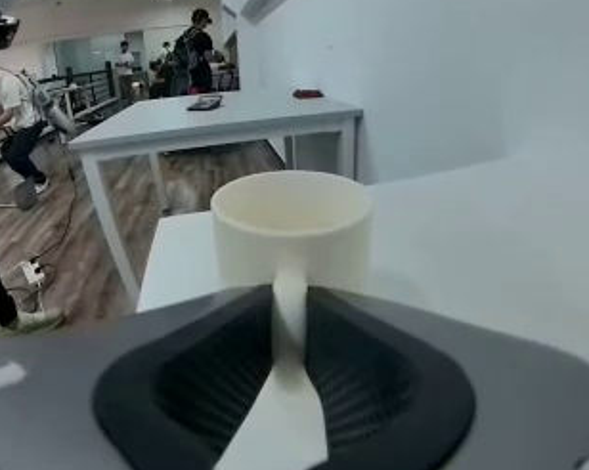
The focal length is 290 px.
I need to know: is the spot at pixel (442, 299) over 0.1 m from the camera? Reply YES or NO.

YES.

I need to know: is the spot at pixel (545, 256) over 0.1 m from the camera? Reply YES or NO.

YES.

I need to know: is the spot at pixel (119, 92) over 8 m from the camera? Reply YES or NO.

NO.

